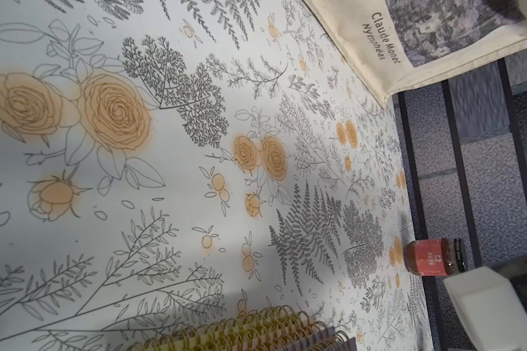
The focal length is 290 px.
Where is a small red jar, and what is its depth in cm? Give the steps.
Position in the image: (434, 257)
Endpoints: (435, 239), (435, 276)
Apparent size = 276 − 239 = 37 px
True size ≈ 6.0 cm
Depth = focal length × true size / apparent size = 290 × 6.0 / 37 = 47.0 cm
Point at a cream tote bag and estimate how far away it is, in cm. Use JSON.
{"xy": [450, 15], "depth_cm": 37.8}
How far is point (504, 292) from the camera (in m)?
0.121
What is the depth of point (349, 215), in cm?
38.4
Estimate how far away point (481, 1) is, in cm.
37.0
